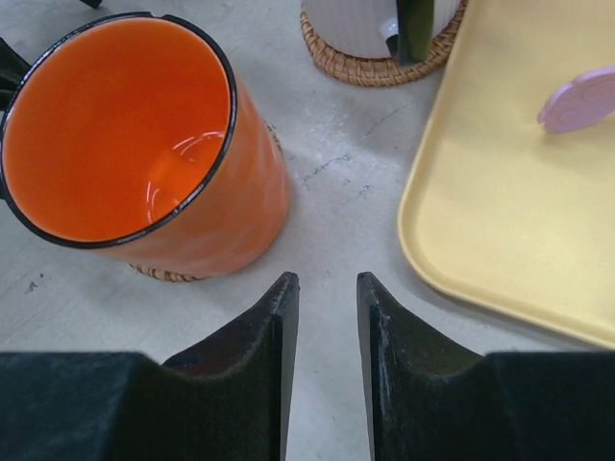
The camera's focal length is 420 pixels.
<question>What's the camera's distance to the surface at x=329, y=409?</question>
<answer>7.5 in</answer>
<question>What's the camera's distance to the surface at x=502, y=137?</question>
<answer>8.0 in</answer>
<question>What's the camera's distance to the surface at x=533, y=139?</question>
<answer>7.8 in</answer>
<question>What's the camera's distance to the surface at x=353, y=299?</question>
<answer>7.9 in</answer>
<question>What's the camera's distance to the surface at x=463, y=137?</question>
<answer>8.1 in</answer>
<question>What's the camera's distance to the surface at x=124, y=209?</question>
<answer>7.9 in</answer>
